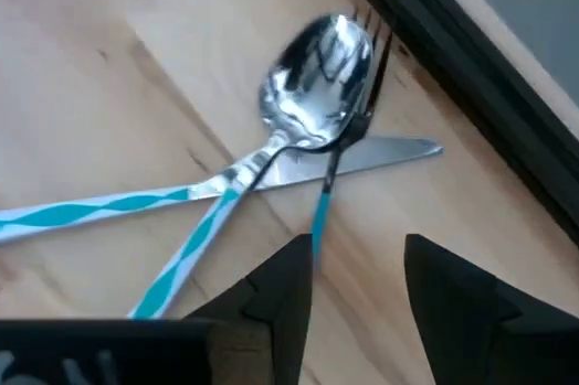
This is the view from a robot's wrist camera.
Depth-wise, along the approach, the knife @ (x=382, y=153) lies in front of the fingers by 5.1 cm.
Depth-wise, along the approach, the fork @ (x=358, y=128) lies in front of the fingers by 5.4 cm.
As shown by the wrist cam, the gripper reaches the spoon @ (x=313, y=65) in aim by moving up.
